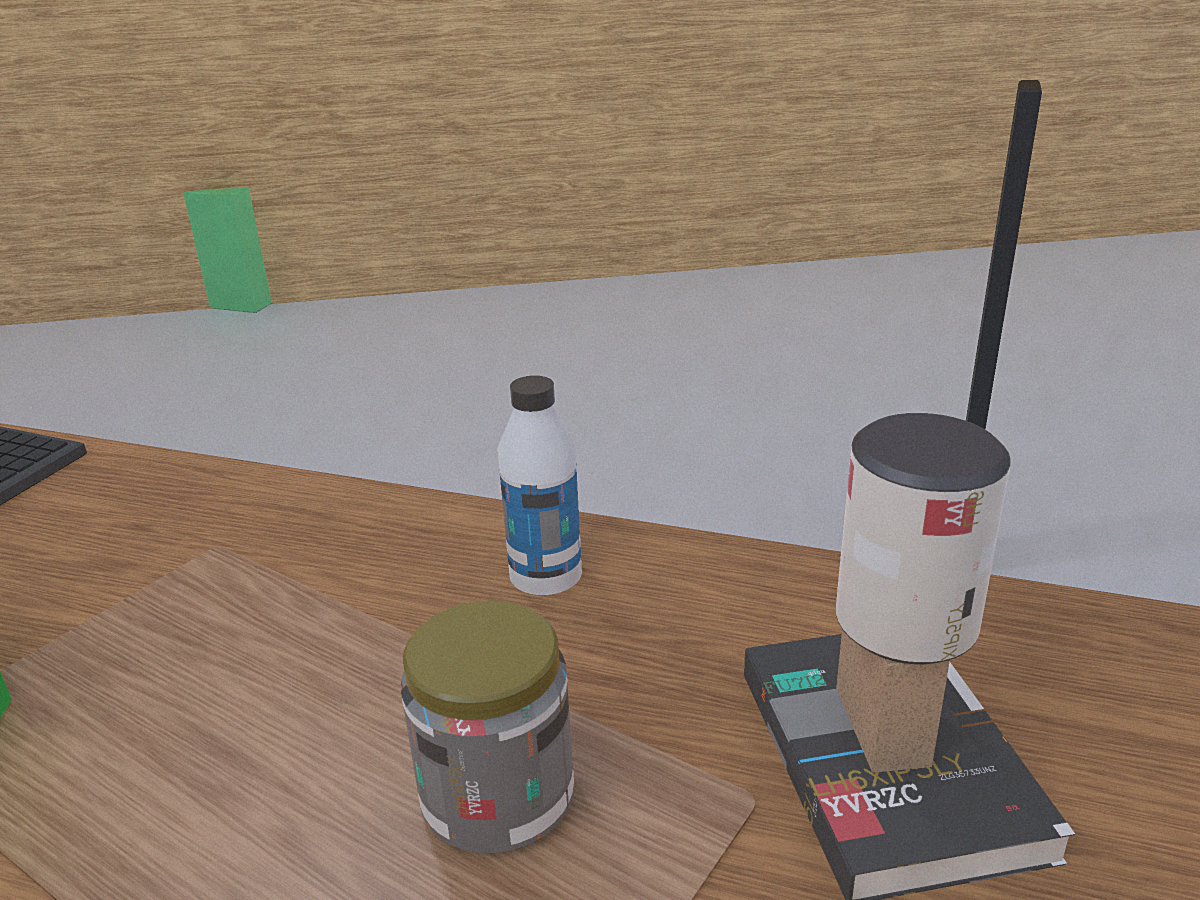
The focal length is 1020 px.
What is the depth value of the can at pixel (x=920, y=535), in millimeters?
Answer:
478 millimeters
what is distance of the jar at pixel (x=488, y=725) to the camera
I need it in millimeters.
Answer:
498 millimeters
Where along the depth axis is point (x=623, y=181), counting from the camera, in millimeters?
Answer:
3234 millimeters
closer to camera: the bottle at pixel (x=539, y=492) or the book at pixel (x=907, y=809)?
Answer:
The book
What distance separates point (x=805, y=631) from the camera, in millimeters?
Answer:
699 millimeters
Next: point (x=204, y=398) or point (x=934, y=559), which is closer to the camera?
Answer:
Point (x=934, y=559)
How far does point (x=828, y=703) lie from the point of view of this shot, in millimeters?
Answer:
605 millimeters
